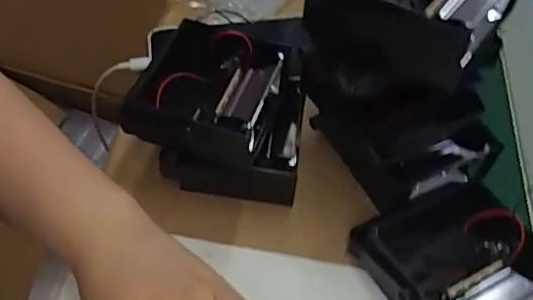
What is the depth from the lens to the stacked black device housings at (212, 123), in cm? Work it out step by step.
Edges: (238, 22), (238, 198)
Actual size across the view ≈ 12.4 cm
Apparent size = 198 - 22 = 176 px
Focal length ≈ 570 px
Distance from the camera = focal length × actual size / apparent size = 570 × 12.4 / 176 = 40.2 cm
